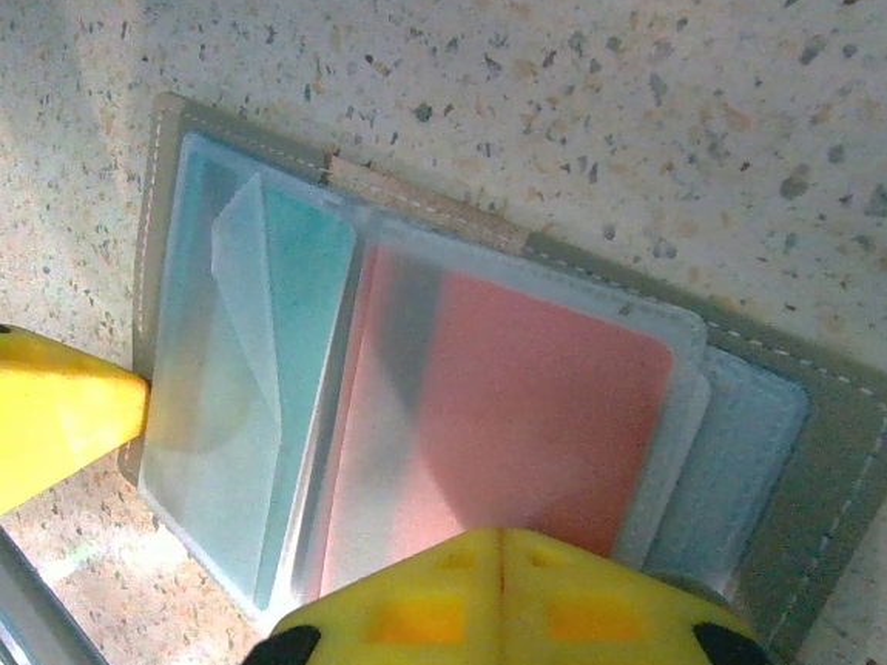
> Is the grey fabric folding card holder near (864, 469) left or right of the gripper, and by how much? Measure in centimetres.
Right 4.5 cm
